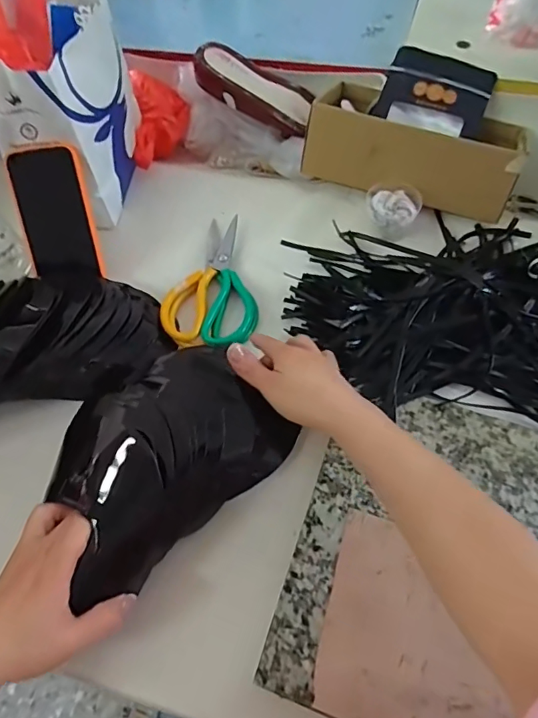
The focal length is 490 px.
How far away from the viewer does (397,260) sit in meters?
0.583

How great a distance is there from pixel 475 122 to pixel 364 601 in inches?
22.96

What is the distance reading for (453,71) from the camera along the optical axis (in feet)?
2.106

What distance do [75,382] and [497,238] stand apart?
20.42 inches

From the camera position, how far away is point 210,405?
0.428 m

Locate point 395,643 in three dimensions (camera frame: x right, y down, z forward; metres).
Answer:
(0.099, 0.222, 0.386)

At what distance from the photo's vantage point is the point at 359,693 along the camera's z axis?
0.371m

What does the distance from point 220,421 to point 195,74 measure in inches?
22.72

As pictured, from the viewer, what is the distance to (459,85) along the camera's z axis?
63.9 centimetres

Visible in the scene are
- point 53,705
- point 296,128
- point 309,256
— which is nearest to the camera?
point 309,256

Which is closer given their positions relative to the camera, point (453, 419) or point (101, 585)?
point (101, 585)

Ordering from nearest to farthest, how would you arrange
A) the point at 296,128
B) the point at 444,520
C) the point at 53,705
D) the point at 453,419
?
1. the point at 444,520
2. the point at 453,419
3. the point at 296,128
4. the point at 53,705

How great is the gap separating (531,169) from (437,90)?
6.56 inches

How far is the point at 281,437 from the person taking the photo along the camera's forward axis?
1.518 feet

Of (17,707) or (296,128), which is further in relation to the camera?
(17,707)

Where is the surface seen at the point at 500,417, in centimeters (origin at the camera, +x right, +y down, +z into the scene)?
(22.2, 5.6, 47.3)

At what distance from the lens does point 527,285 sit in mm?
527

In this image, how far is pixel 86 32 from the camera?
0.532m

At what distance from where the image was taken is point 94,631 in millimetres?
363

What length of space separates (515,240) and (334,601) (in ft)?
1.518

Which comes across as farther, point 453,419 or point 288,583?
point 453,419

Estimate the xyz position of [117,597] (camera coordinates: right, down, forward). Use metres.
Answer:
(-0.118, 0.187, 0.386)

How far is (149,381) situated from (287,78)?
1.737ft
